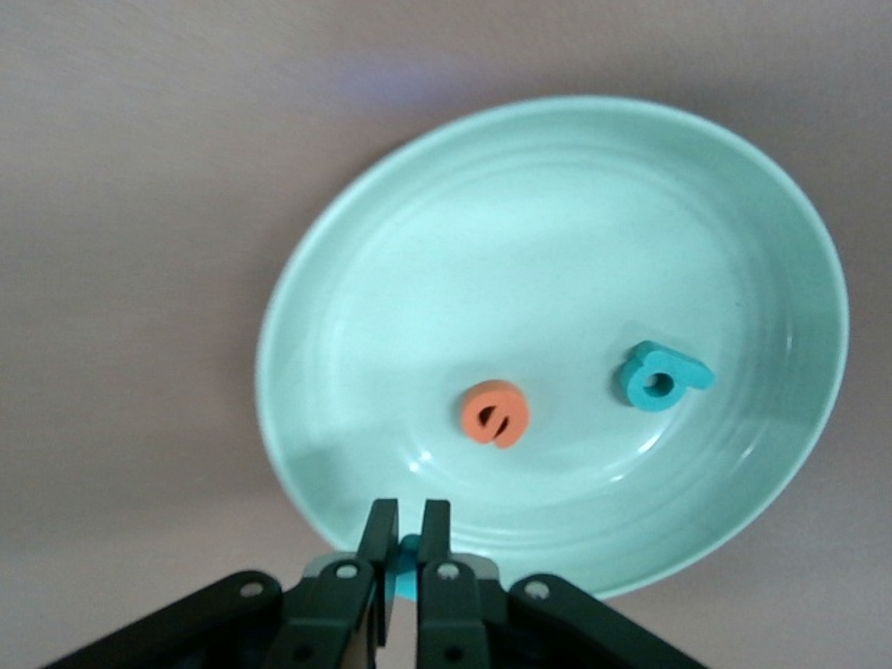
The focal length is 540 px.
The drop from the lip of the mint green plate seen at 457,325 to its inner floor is 23 millimeters.
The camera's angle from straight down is 26°.
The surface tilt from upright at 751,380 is 66°.
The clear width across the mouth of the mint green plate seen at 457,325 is 184 millimeters.
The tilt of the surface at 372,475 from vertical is 73°.
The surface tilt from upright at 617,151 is 61°.
